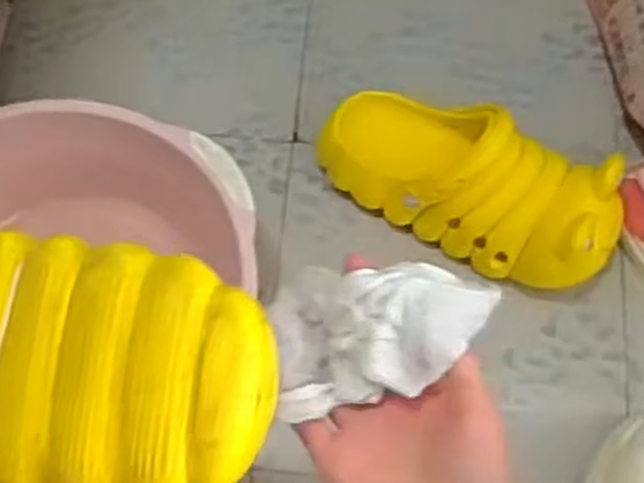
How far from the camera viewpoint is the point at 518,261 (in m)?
0.732

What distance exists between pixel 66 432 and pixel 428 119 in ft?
1.558

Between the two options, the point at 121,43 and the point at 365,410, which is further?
the point at 121,43

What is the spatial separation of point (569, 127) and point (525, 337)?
0.216m

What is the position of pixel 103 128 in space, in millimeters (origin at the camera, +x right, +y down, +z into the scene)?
(-165, -85, 656)

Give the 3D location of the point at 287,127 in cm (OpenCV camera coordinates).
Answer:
(-3.3, -10.8, 83.3)

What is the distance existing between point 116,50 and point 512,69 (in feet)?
1.279

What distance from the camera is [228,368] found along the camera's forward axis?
0.312 meters

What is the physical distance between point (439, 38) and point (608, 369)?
36.1 cm

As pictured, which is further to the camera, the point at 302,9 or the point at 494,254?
the point at 302,9

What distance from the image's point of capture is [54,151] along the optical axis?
0.656 meters

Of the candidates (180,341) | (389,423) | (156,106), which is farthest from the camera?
(156,106)

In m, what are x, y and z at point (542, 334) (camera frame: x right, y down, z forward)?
(0.191, 0.081, 0.766)

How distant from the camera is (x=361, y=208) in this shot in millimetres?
789

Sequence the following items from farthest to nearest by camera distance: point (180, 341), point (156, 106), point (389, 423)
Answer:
point (156, 106), point (389, 423), point (180, 341)

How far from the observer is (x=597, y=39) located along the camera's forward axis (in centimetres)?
88.1

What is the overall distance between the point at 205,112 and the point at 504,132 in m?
0.290

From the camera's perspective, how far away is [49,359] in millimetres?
333

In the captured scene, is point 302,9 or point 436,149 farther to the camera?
point 302,9

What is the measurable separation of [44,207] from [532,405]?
435 millimetres

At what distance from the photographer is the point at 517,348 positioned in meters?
0.763

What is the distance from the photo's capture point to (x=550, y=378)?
756 mm

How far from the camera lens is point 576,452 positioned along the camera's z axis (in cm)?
74.0
